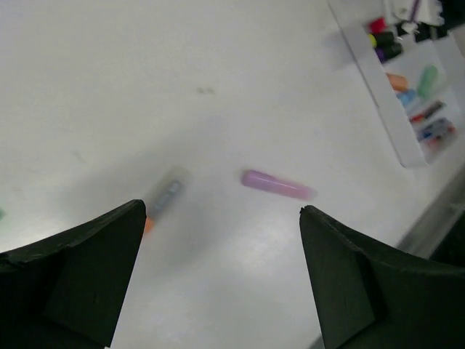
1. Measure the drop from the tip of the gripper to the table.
20.1 cm
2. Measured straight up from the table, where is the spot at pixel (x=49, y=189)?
0.0 cm
